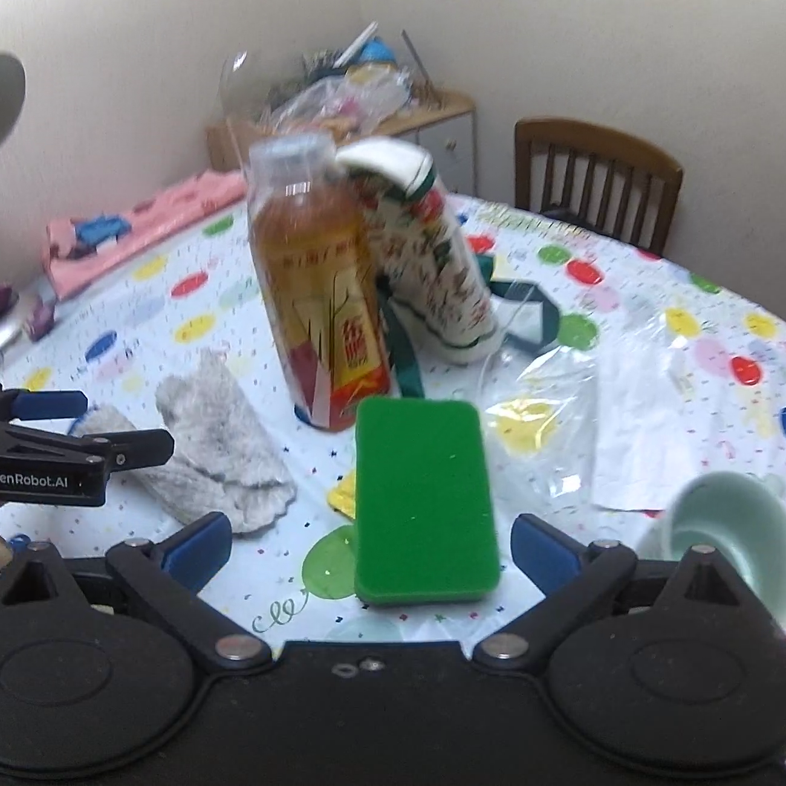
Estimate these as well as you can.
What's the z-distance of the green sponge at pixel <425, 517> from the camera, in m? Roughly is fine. Estimated at 0.21 m.
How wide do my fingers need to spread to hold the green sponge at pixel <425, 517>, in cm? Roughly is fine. Probably around 6 cm.
